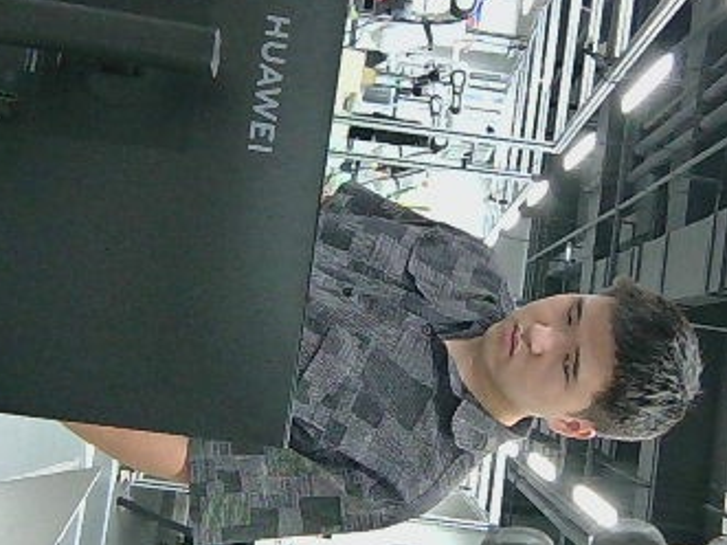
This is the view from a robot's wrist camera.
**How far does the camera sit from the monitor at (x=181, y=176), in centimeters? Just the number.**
78.1

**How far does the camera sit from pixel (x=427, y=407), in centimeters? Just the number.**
114.8

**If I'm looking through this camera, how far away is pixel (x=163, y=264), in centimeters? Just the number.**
77.7

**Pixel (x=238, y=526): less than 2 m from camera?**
Yes.

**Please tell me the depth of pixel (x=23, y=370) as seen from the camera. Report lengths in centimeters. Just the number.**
78.2

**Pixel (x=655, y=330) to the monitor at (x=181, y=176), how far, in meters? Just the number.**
0.556

